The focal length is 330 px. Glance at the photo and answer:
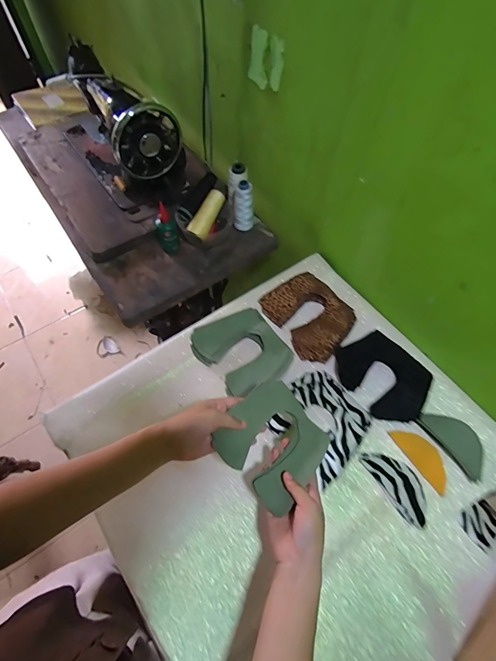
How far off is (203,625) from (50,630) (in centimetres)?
23.9

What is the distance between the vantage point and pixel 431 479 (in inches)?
20.75

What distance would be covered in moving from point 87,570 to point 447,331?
691 millimetres

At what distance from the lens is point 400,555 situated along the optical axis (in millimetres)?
468

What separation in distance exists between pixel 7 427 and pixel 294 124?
134.8 centimetres

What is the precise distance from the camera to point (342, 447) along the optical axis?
20.74 inches

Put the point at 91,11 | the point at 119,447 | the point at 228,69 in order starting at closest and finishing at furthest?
the point at 119,447 → the point at 228,69 → the point at 91,11

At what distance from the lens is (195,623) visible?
0.43 meters

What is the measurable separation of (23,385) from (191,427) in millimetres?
1200

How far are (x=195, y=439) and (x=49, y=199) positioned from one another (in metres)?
0.71

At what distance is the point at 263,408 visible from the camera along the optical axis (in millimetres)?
464

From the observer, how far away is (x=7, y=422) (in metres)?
1.22

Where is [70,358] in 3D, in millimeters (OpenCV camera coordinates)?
(-724, 114, 1360)

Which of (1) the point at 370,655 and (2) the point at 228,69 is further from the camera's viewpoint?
(2) the point at 228,69

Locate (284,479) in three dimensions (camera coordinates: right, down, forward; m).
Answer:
(0.047, 0.193, 0.430)

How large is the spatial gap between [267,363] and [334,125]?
404mm

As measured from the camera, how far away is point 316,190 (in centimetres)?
64.8

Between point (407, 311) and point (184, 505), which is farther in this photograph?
point (407, 311)

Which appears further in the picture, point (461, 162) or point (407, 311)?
point (407, 311)

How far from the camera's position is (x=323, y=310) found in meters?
0.66

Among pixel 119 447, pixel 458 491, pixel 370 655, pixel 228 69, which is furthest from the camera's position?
pixel 228 69

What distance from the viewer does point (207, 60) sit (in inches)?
26.34

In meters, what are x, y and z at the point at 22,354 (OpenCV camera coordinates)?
(-0.920, 0.098, 1.357)
